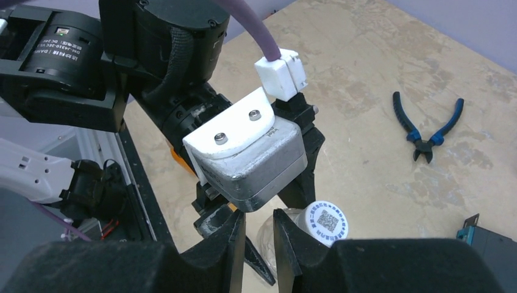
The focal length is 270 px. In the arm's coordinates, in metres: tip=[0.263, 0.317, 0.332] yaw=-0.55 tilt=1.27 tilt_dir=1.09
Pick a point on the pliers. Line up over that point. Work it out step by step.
Pliers: pixel (413, 137)
Going straight down, the gripper lands at: (258, 214)
Offset right in the picture ≈ 0.214 m
Offset up in the picture ≈ 0.205 m
Picture right, in the arm's axes = (cos(yaw), sin(yaw)) = (cos(-0.55), sin(-0.55)) = (0.853, -0.523)
Picture up, in the arm's axes = (-sin(yaw), cos(yaw)) = (0.523, 0.853)
Move = offset right · picture right + offset up · picture up = 0.214 · (0.853, -0.523) + 0.205 · (0.523, 0.853) = (0.290, 0.063) m
Target = tip + move = (0.263, 0.317) + (0.290, 0.063) = (0.553, 0.380) m
Length of the move = √(0.290² + 0.063²) = 0.297 m
Lined up to begin with (within 0.02 m)? 0.297 ≥ 0.02, so no
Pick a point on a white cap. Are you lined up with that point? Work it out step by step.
White cap: pixel (320, 220)
Going straight down, the gripper lands at: (258, 214)
Offset right in the picture ≈ 0.033 m
Offset up in the picture ≈ 0.002 m
Picture right, in the arm's axes = (cos(yaw), sin(yaw)) = (cos(-0.55), sin(-0.55)) = (0.853, -0.523)
Picture up, in the arm's axes = (-sin(yaw), cos(yaw)) = (0.523, 0.853)
Move = offset right · picture right + offset up · picture up = 0.033 · (0.853, -0.523) + 0.002 · (0.523, 0.853) = (0.029, -0.016) m
Target = tip + move = (0.263, 0.317) + (0.029, -0.016) = (0.292, 0.301) m
Length of the move = √(0.029² + (-0.016)²) = 0.033 m
Lined up (within 0.02 m)? 0.033 ≥ 0.02, so no
